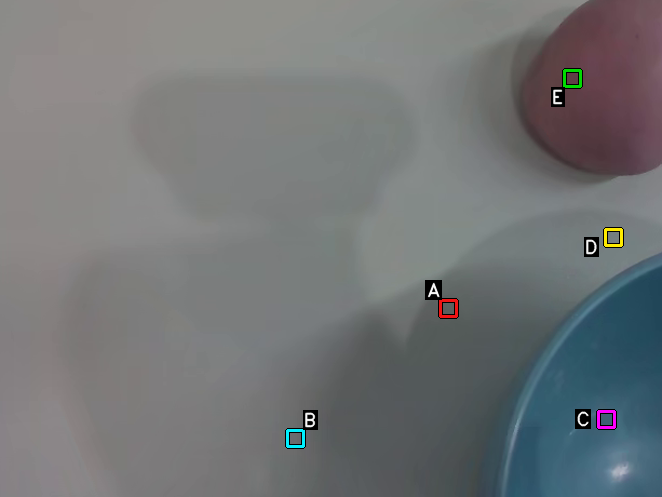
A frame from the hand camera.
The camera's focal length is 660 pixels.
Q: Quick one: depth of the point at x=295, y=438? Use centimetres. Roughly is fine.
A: 22 cm
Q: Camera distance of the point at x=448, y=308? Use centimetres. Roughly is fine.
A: 24 cm
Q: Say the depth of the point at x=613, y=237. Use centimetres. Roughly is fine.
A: 25 cm
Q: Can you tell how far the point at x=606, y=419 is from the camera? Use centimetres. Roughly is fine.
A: 22 cm
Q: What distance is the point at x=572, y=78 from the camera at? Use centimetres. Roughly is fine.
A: 22 cm
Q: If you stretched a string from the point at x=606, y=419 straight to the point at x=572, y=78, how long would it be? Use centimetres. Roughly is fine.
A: 11 cm
